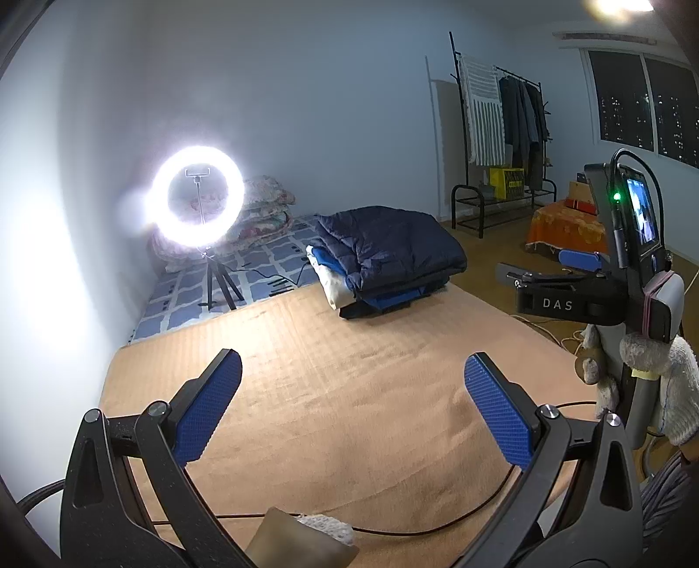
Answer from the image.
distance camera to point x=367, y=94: 1.723 metres
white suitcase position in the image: not in this picture
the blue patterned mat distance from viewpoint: 0.933 metres
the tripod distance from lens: 0.713 metres
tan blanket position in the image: x=341, y=393
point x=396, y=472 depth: 0.303 metres
